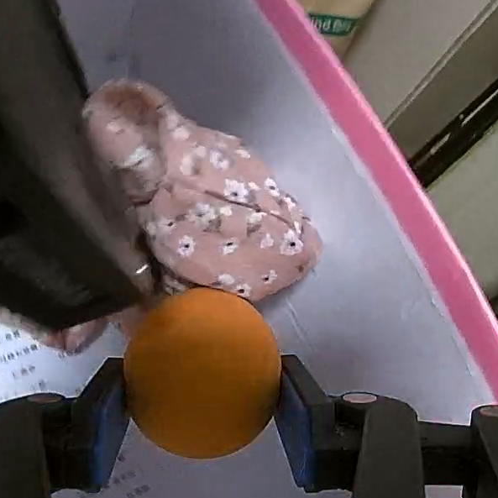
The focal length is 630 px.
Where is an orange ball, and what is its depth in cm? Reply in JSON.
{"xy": [202, 357], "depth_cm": 12.6}
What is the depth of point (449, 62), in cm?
102.4
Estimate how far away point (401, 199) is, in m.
0.158
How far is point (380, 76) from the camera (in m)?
1.137
